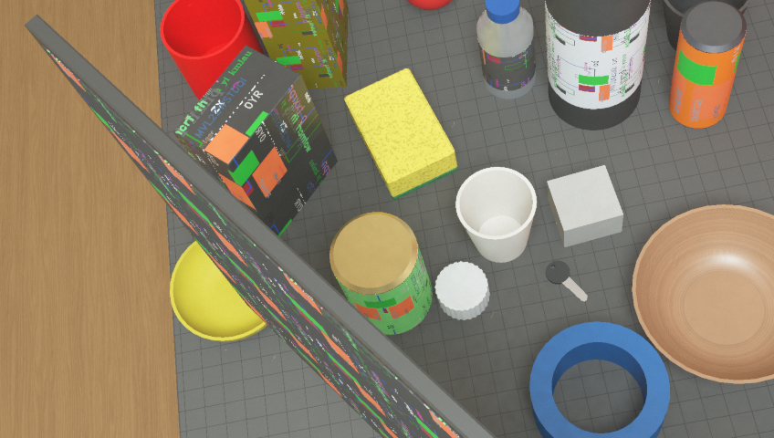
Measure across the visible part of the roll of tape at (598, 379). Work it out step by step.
Actual size ≈ 11.0 cm
Edges: (530, 379), (668, 379)
Size in the image = 668 − 530 = 138 px
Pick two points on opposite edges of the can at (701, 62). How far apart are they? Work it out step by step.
Actual size ≈ 5.2 cm
Edges: (675, 56), (734, 71)
Size in the image = √((734 − 675)² + (71 − 56)²) = 61 px
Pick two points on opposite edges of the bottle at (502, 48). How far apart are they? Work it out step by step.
Actual size ≈ 5.1 cm
Edges: (479, 50), (534, 47)
Size in the image = √((534 − 479)² + (50 − 47)²) = 55 px
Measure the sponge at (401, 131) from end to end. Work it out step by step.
Actual size ≈ 11.2 cm
Edges: (376, 82), (428, 183)
Size in the image = √((428 − 376)² + (183 − 82)²) = 114 px
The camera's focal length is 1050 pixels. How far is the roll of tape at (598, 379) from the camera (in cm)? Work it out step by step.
Depth = focal length × actual size ÷ size in the image = 1050 × 11.0 ÷ 138 = 83.7 cm
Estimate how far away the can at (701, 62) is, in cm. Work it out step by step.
Depth = focal length × actual size ÷ size in the image = 1050 × 5.2 ÷ 61 = 89.5 cm
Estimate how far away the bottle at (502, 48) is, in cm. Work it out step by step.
Depth = focal length × actual size ÷ size in the image = 1050 × 5.1 ÷ 55 = 97.4 cm
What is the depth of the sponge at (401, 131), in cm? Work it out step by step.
Depth = focal length × actual size ÷ size in the image = 1050 × 11.2 ÷ 114 = 103.2 cm
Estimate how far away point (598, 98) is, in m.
0.946
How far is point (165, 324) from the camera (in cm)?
197.1
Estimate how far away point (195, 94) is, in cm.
107.5
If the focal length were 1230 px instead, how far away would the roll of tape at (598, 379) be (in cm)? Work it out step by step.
Depth = focal length × actual size ÷ size in the image = 1230 × 11.0 ÷ 138 = 98.0 cm
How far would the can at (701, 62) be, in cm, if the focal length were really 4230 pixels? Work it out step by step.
Depth = focal length × actual size ÷ size in the image = 4230 × 5.2 ÷ 61 = 360.6 cm
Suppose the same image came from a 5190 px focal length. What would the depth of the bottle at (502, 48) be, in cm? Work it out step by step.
Depth = focal length × actual size ÷ size in the image = 5190 × 5.1 ÷ 55 = 481.3 cm
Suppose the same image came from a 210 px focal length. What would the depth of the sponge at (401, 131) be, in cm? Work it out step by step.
Depth = focal length × actual size ÷ size in the image = 210 × 11.2 ÷ 114 = 20.6 cm
